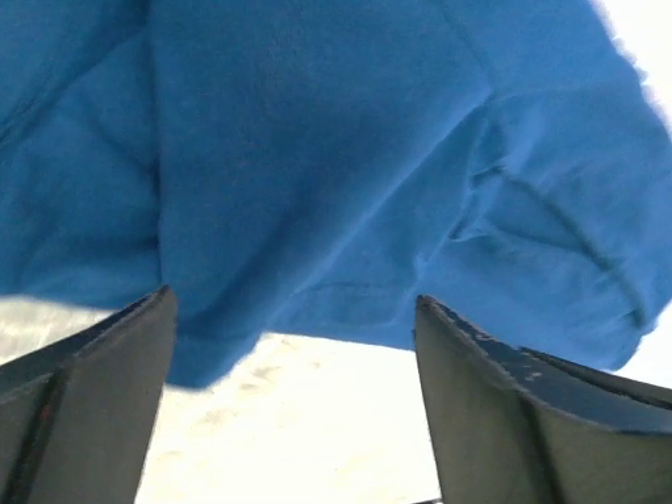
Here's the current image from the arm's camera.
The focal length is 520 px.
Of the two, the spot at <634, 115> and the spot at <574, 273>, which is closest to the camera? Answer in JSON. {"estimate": "spot at <634, 115>"}
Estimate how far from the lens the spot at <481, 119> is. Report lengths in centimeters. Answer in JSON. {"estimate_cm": 25.2}
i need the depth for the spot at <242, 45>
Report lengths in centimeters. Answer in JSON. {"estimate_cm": 18.3}
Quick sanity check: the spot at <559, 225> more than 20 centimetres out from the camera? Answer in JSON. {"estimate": true}
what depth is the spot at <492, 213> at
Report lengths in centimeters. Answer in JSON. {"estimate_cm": 31.4}
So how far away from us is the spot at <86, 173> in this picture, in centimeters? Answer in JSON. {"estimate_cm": 17.8}
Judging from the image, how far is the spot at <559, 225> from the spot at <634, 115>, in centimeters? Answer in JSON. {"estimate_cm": 8.2}
